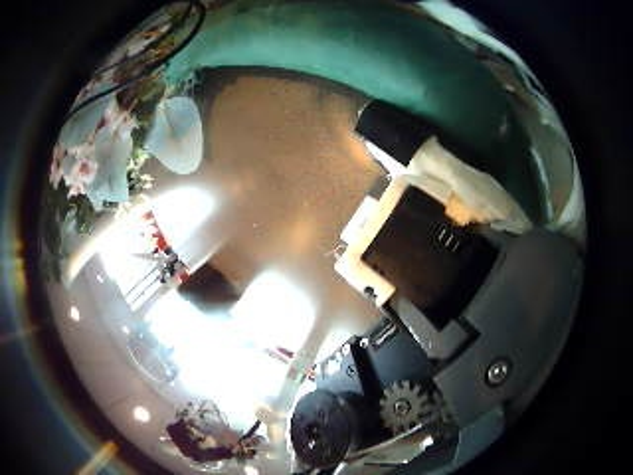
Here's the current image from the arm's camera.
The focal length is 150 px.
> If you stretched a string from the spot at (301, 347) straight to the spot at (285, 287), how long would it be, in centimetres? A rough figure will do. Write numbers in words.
Twenty-six centimetres.
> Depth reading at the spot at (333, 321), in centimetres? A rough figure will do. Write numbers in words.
Sixteen centimetres.
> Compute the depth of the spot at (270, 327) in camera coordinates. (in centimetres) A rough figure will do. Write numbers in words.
Thirty-two centimetres.
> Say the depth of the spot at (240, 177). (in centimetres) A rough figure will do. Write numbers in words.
Ten centimetres.
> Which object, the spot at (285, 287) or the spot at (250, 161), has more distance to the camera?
The spot at (285, 287).
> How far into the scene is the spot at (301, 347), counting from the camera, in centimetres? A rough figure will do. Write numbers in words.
Thirty-one centimetres.
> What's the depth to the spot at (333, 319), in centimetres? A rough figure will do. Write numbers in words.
Sixteen centimetres.
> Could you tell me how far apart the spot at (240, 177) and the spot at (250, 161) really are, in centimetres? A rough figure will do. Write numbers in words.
Two centimetres.
